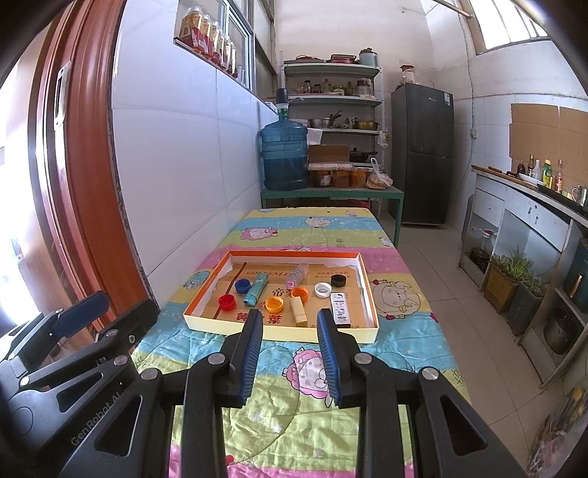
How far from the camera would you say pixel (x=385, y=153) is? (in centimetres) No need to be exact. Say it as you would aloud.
Two hundred six centimetres.

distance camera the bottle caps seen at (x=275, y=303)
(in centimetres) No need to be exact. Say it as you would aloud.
Thirty-nine centimetres.

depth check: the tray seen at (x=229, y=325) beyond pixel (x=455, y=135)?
No.

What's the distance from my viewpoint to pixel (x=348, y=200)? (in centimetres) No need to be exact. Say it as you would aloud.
One hundred eighty-three centimetres.

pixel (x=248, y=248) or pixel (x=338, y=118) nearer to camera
Pixel (x=248, y=248).

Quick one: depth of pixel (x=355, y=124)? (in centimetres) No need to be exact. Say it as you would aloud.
One hundred ninety-five centimetres.

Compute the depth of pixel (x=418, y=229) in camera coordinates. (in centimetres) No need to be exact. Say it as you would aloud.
Two hundred six centimetres.

